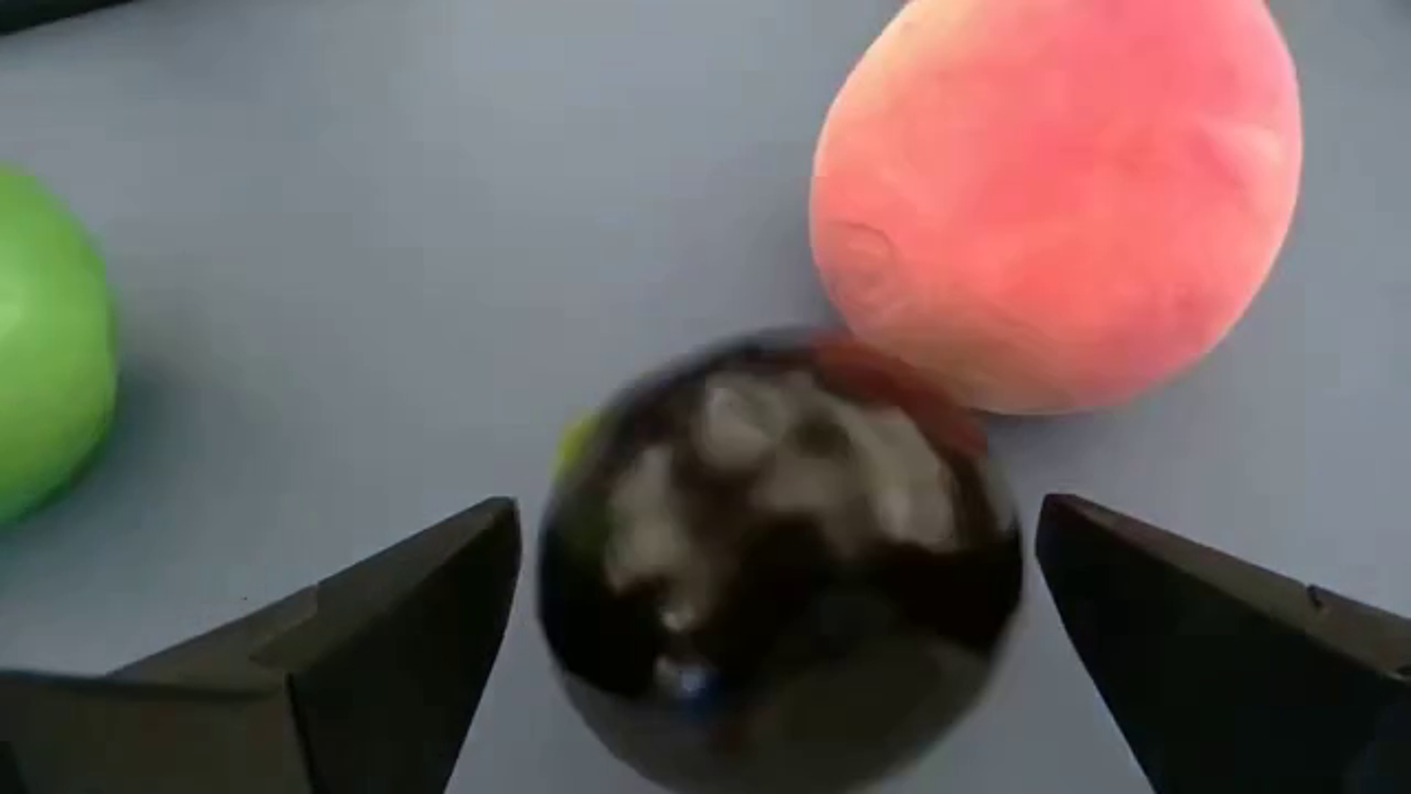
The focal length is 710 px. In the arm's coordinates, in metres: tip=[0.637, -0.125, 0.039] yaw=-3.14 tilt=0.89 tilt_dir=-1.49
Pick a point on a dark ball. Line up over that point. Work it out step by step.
Dark ball: pixel (777, 550)
Spot straight below the gripper: (777, 520)
Offset right in the image ≈ -0.001 m
Offset up in the image ≈ -0.014 m
Image right, in the arm's axes = (cos(yaw), sin(yaw)) = (cos(-3.14), sin(-3.14)) = (-1.000, -0.002)
Image up, in the arm's axes = (-sin(yaw), cos(yaw)) = (0.002, -1.000)
Move = offset right × image right + offset up × image up = -0.001 × (-1.000, -0.002) + (-0.014) × (0.002, -1.000) = (0.001, 0.014) m
Goal = tip + move = (0.637, -0.125) + (0.001, 0.014) = (0.638, -0.111) m
Distance to move = √(0.001² + 0.014²) = 0.014 m
Already lined up (within 0.02 m)? 0.014 < 0.02, so yes
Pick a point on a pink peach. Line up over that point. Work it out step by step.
Pink peach: pixel (1059, 188)
Spot straight below the gripper: (777, 520)
Offset right in the image ≈ 0.040 m
Offset up in the image ≈ 0.035 m
Image right, in the arm's axes = (cos(yaw), sin(yaw)) = (cos(-3.14), sin(-3.14)) = (-1.000, -0.002)
Image up, in the arm's axes = (-sin(yaw), cos(yaw)) = (0.002, -1.000)
Move = offset right × image right + offset up × image up = 0.040 × (-1.000, -0.002) + 0.035 × (0.002, -1.000) = (-0.040, -0.035) m
Goal = tip + move = (0.637, -0.125) + (-0.040, -0.035) = (0.597, -0.160) m
Distance to move = √((-0.040)² + (-0.035)²) = 0.053 m
Already lined up (within 0.02 m)? 0.053 ≥ 0.02, so no
